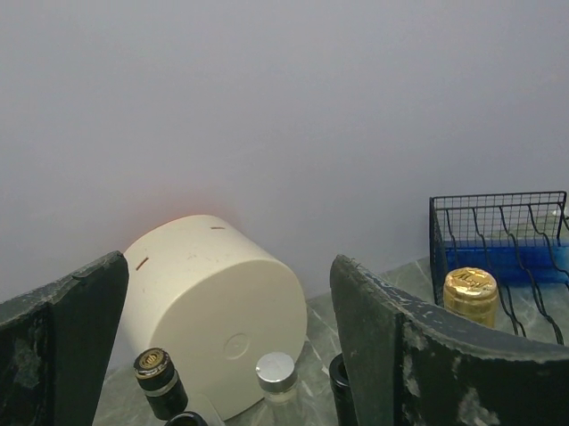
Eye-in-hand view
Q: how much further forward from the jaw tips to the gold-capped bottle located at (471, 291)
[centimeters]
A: 2.8cm
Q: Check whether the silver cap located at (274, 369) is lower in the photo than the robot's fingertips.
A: yes
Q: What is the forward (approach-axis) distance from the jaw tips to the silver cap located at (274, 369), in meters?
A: 0.021m
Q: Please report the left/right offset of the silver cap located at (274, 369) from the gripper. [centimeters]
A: right: 3.1cm
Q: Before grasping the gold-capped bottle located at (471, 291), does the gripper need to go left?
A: no
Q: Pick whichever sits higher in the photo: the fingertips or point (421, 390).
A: the fingertips
